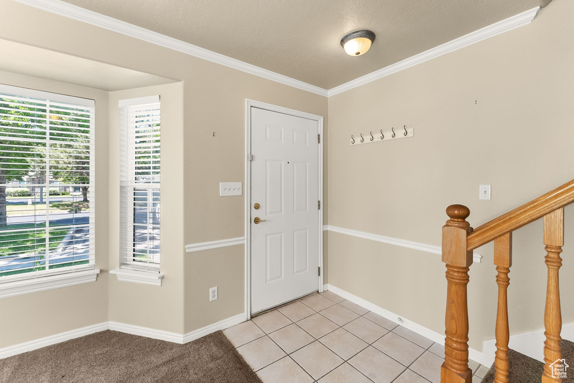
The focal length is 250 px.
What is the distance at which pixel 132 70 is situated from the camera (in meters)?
1.95

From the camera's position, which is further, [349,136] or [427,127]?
[349,136]

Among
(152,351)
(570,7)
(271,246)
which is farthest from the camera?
(271,246)

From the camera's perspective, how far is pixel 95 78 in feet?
6.80

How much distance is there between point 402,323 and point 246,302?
5.06 feet

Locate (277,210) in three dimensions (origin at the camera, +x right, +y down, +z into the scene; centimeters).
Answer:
(-11, 22, 275)

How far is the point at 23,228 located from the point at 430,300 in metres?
3.52

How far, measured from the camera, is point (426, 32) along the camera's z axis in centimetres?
192

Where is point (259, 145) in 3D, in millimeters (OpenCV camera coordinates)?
(-291, -486, 2596)

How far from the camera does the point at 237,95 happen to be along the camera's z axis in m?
2.44

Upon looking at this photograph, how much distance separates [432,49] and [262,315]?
3.01 m

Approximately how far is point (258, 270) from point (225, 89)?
184cm

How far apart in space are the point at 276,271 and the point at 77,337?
1.87 meters

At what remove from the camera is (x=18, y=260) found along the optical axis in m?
2.01

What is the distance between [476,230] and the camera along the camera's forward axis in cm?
105

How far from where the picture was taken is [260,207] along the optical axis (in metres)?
2.63

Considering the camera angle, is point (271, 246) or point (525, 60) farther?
point (271, 246)

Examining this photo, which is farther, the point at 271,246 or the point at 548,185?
the point at 271,246

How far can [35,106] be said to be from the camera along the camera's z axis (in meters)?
2.05

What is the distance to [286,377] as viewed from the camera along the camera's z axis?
1792mm

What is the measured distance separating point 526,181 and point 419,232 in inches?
33.4

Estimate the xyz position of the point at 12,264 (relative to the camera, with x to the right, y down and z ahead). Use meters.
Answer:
(-2.21, 0.58, 1.99)

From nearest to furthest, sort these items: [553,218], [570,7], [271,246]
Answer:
[553,218] < [570,7] < [271,246]
